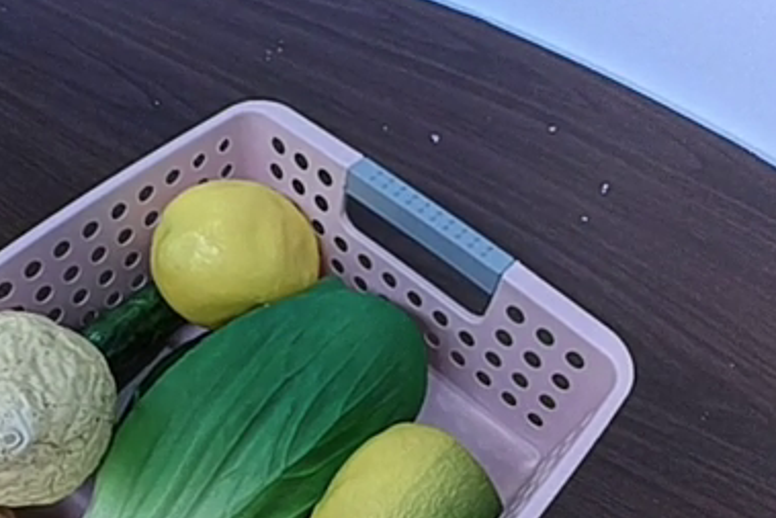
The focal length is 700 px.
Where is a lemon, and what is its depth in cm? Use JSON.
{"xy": [234, 246], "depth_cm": 27.7}
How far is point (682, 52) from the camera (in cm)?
47.4
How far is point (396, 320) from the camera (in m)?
0.268
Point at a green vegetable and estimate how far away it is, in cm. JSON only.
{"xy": [222, 461], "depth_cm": 23.0}
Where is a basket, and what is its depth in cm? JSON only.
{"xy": [531, 377], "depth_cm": 28.0}
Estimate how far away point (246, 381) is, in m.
0.245
